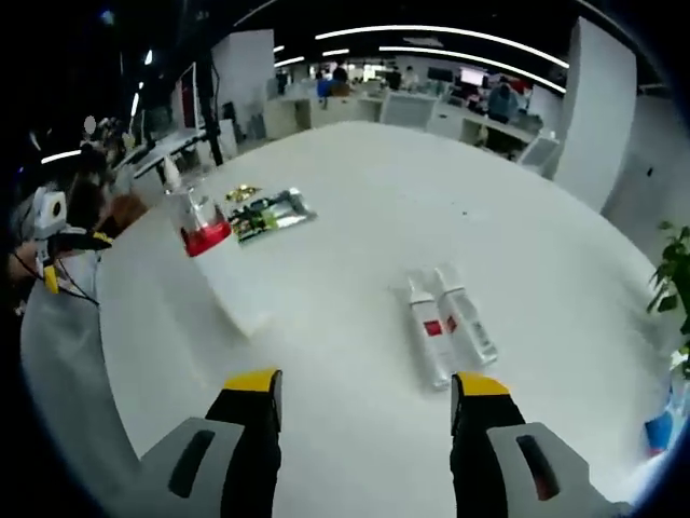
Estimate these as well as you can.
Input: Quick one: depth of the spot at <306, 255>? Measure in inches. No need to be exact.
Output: Depth: 12 in.
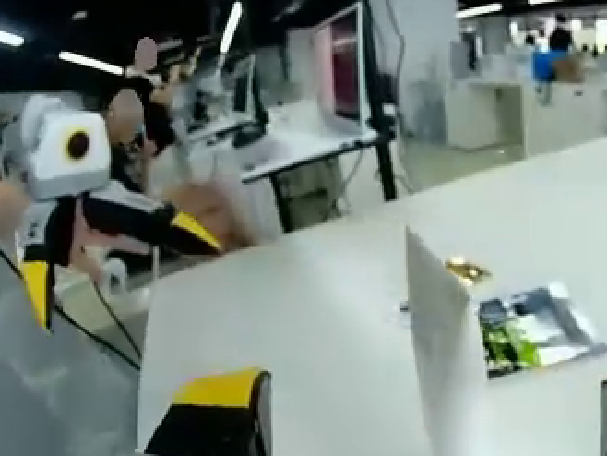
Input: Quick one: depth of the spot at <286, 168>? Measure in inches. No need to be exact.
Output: Depth: 27 in.
